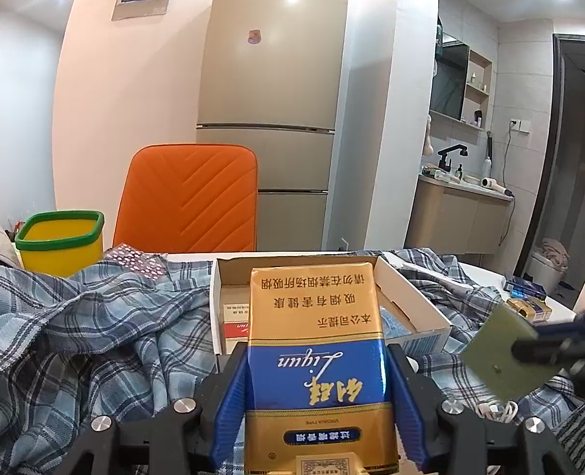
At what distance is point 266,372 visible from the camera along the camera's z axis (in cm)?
9.5

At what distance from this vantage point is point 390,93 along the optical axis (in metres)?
1.155

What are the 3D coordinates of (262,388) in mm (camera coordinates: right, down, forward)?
(-11, 52, 93)

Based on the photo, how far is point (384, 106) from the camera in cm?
118.3

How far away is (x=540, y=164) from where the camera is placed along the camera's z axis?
1.395 meters

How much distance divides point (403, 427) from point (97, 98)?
1.771 m

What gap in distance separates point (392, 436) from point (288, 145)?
1.073 metres

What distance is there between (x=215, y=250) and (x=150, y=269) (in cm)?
26.7

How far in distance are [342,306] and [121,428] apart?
0.286 ft

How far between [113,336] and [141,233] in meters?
0.510

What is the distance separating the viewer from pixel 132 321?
0.243m

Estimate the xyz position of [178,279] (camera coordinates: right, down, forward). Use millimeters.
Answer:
(-160, 56, 389)

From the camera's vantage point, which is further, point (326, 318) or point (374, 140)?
point (374, 140)

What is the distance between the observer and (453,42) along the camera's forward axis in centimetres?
145.0

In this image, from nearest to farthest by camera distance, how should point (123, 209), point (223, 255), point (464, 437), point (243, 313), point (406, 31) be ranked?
point (464, 437)
point (243, 313)
point (223, 255)
point (123, 209)
point (406, 31)

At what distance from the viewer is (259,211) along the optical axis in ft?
3.711

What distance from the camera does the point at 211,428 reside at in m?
0.064

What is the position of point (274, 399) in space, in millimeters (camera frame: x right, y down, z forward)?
(-7, 55, 91)

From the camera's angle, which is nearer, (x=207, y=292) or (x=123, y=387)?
(x=123, y=387)

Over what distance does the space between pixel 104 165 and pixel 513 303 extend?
1.761 meters

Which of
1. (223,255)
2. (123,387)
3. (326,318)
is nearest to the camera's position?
(326,318)

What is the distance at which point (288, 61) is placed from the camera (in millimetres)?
955

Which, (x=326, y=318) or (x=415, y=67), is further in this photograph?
(x=415, y=67)
